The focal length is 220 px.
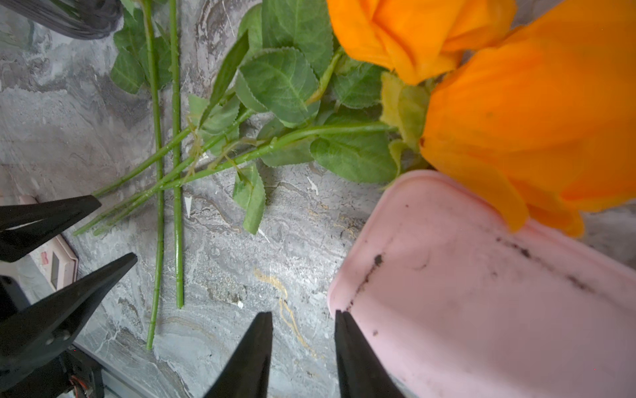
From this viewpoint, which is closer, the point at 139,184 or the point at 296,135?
the point at 296,135

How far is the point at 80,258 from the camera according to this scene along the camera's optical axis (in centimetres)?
32.5

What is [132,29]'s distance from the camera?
0.648 ft

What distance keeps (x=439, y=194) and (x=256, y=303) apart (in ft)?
0.514

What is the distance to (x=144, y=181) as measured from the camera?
232 millimetres

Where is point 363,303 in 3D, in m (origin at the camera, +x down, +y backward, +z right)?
(0.050, -0.111, 0.029)

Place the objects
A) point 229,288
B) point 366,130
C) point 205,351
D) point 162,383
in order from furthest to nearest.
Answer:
point 162,383 → point 205,351 → point 229,288 → point 366,130

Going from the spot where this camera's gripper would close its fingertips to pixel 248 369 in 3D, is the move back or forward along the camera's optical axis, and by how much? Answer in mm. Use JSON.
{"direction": "back", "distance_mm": 32}

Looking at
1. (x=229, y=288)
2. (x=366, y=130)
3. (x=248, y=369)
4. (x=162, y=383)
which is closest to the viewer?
(x=248, y=369)

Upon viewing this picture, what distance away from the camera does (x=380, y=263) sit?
105 mm

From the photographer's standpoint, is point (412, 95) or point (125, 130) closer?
point (412, 95)

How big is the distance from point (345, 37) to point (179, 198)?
0.617 ft

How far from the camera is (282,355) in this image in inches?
7.01

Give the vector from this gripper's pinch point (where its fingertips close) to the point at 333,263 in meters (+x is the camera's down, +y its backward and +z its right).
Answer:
(-0.009, -0.055, 0.018)

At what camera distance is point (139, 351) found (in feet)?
0.916

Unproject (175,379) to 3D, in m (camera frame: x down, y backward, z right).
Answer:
(0.193, -0.251, -0.146)

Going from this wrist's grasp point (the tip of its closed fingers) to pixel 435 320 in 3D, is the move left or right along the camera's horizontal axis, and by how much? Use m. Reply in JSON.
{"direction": "right", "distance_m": 0.057}

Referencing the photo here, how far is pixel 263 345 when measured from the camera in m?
0.079

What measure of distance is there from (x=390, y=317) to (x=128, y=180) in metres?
0.283

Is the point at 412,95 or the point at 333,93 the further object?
the point at 333,93

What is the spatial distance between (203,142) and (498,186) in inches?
7.21

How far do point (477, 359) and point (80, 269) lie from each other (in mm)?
472

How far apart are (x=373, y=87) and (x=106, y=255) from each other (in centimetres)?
36.3

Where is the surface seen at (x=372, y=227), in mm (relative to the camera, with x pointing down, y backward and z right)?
(14, -107, 32)

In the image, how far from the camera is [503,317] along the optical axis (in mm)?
87

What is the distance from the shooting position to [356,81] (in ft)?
0.375

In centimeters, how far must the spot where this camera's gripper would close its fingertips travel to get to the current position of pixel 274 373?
12.7
